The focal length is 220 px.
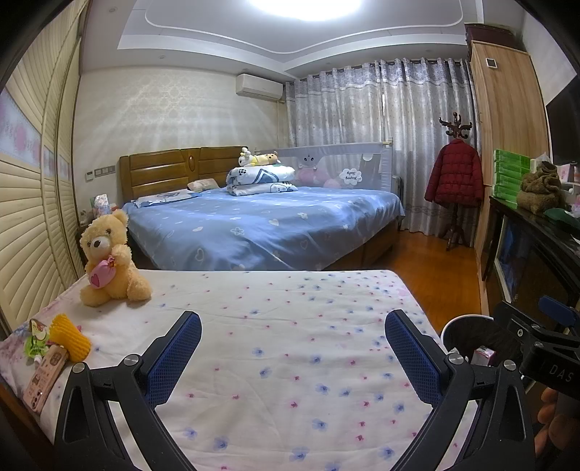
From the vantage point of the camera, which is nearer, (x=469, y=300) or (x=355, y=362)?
(x=355, y=362)

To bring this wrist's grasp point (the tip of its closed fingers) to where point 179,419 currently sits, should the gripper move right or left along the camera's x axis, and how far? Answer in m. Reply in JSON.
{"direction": "left", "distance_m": 0.128}

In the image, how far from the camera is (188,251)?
2.041 ft

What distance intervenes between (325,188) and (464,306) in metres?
1.64

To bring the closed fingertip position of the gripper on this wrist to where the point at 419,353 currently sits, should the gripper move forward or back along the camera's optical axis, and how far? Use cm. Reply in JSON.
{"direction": "back", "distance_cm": 6.1}

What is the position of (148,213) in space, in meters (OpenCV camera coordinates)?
(-0.943, -0.228, 1.227)

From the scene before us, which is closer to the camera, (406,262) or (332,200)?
(332,200)

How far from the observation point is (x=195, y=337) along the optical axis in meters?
0.10

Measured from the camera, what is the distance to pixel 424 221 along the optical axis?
2.30 m

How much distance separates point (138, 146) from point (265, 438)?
2.61 m

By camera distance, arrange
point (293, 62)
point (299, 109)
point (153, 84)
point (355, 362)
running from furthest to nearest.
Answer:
point (299, 109)
point (293, 62)
point (153, 84)
point (355, 362)

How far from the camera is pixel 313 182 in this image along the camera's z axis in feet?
7.78

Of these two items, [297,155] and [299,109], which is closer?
[297,155]

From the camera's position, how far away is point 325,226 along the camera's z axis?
3.061ft

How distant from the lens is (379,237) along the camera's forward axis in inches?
59.13

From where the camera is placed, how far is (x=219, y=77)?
221.0 cm

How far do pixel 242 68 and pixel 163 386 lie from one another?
11.054ft

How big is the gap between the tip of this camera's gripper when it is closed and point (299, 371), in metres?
0.18

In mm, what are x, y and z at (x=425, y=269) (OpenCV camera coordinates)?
(1024, 165, 1518)

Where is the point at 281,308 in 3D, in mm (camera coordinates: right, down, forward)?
(-22, 108, 393)

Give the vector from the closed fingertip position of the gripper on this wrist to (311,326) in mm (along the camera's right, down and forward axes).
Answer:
(29, 90, 212)

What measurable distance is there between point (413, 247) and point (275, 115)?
275.4 cm

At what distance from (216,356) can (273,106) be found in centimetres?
359.9

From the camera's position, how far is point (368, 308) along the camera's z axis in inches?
14.69

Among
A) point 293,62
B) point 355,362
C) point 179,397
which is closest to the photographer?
point 179,397

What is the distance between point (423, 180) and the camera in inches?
85.14

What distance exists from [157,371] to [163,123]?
8.959ft
